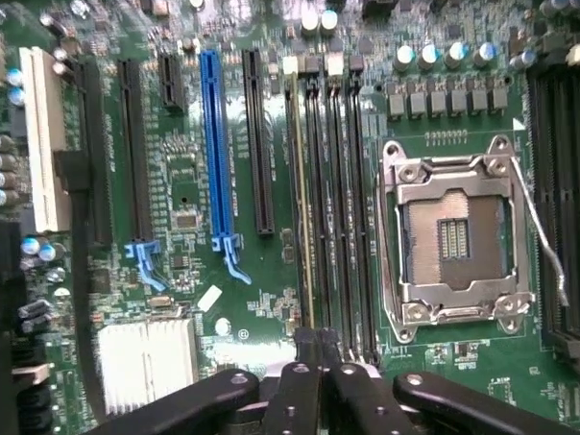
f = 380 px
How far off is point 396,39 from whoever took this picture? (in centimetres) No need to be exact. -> About 19 cm
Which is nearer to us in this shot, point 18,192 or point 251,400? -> Point 251,400
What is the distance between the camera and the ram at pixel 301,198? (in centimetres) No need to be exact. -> About 19 cm
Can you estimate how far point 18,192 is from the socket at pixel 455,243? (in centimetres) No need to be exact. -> About 22 cm
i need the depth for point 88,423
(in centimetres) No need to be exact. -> About 19 cm
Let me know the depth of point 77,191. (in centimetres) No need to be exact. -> About 17 cm
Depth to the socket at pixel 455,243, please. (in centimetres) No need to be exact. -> About 19 cm
